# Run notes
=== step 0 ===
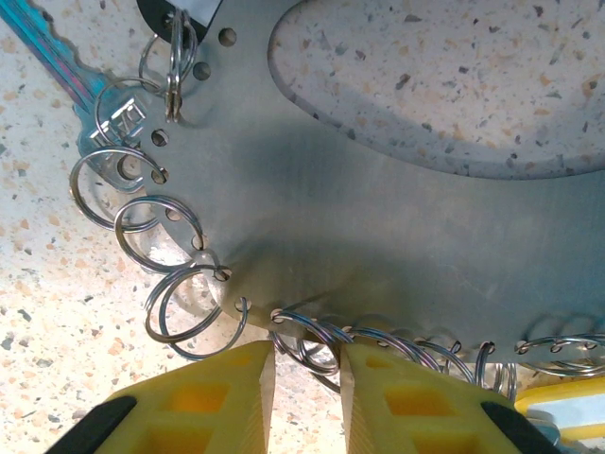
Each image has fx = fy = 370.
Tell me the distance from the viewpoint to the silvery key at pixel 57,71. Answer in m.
0.088
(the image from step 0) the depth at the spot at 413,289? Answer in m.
0.098
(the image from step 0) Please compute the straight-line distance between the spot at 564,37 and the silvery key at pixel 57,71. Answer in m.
0.124
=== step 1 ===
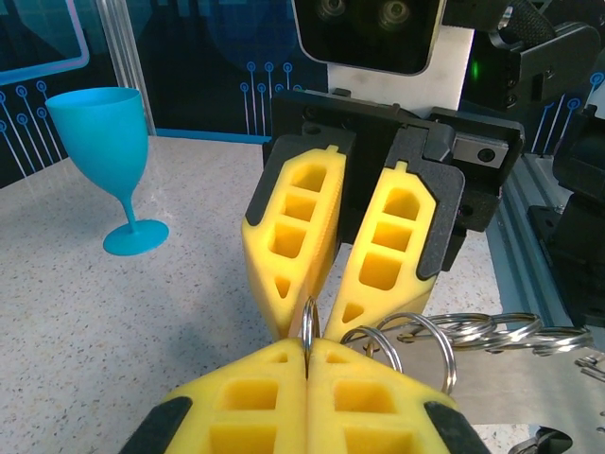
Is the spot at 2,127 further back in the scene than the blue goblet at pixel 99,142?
Yes
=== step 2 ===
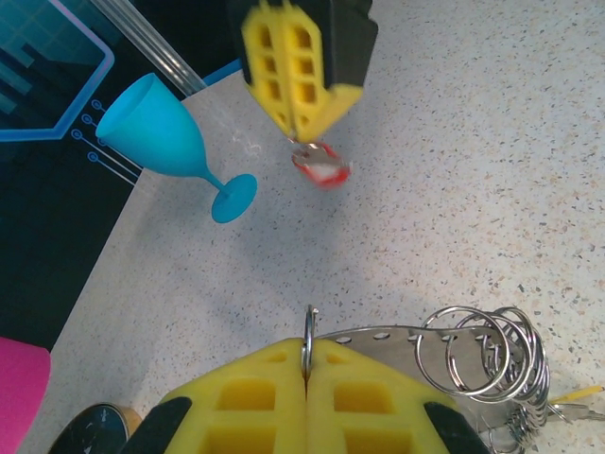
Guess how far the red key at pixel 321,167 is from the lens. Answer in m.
0.204
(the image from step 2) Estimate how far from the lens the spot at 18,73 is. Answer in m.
0.557
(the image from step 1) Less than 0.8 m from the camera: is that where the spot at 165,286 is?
Yes
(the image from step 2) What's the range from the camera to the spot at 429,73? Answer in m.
0.392
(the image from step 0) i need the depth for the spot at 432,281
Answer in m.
0.098
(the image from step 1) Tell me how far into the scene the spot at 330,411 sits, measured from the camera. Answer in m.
0.061
